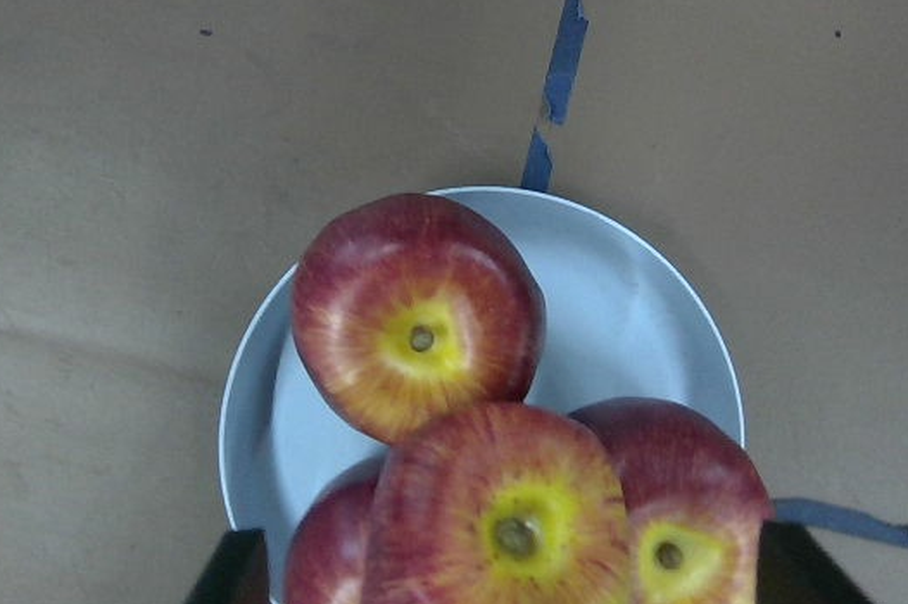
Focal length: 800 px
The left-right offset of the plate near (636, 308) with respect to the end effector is 53 mm to the right.
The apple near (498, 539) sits 15 mm from the gripper's fingertips.
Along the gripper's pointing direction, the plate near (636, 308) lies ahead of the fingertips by 129 mm.
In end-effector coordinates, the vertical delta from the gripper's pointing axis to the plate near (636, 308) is 27 mm up.
